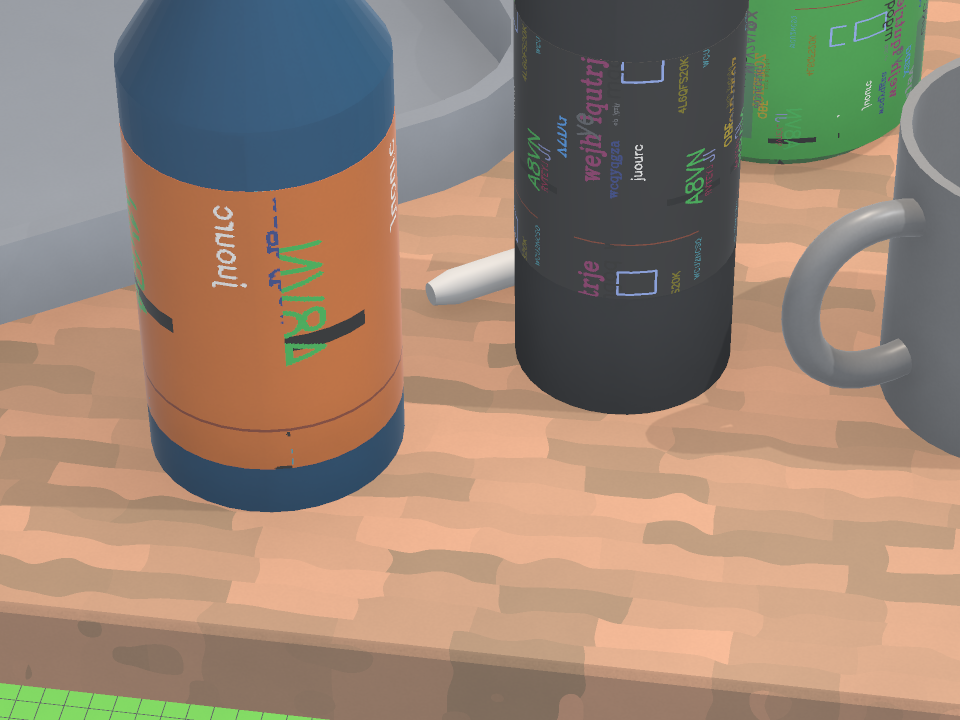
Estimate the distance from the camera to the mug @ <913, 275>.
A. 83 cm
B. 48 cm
A.
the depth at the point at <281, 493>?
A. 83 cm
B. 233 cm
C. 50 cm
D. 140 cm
A.
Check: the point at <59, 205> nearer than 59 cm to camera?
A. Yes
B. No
B.
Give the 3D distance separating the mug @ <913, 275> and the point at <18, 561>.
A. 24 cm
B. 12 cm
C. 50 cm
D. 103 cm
A.
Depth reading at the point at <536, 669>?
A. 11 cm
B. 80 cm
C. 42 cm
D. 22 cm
B.
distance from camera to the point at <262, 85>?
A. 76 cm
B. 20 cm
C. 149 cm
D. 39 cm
A.
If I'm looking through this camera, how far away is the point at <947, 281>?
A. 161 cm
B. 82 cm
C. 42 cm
B.
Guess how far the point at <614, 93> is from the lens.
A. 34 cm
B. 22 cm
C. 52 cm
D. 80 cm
D.
